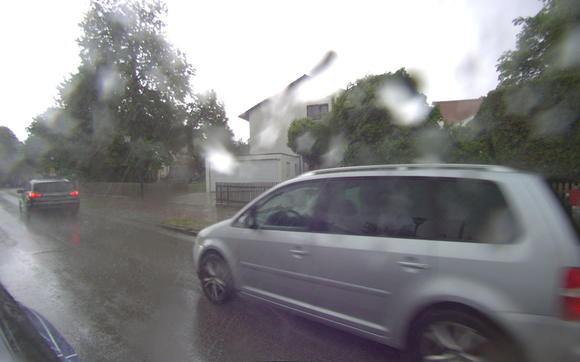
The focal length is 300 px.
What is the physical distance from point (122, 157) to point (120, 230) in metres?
22.1

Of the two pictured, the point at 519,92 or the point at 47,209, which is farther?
the point at 47,209

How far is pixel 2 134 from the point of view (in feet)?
233

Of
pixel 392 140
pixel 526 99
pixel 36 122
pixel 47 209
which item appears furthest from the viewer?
pixel 36 122

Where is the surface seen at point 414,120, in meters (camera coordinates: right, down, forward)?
(3.73, -1.67, 8.71)

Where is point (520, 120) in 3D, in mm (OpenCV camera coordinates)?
(5223, -1279, 6697)

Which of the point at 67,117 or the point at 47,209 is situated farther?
the point at 67,117

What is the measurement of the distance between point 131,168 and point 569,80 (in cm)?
2660

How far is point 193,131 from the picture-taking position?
25214mm

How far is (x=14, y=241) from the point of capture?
7.74 m

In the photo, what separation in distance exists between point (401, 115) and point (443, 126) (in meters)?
1.17

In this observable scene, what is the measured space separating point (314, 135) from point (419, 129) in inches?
245

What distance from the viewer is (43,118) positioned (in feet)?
152

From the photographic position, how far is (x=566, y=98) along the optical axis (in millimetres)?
6232

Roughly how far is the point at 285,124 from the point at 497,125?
21.2m

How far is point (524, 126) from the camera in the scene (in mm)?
6712

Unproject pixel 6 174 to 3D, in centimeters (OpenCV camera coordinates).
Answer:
(-6584, -120, 7119)

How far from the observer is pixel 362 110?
910 centimetres

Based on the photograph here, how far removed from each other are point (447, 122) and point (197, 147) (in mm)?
21397

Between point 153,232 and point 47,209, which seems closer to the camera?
point 153,232

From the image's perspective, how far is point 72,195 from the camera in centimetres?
1252

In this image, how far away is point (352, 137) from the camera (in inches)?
381

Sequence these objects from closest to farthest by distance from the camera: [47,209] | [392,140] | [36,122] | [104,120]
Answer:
[392,140] → [47,209] → [104,120] → [36,122]
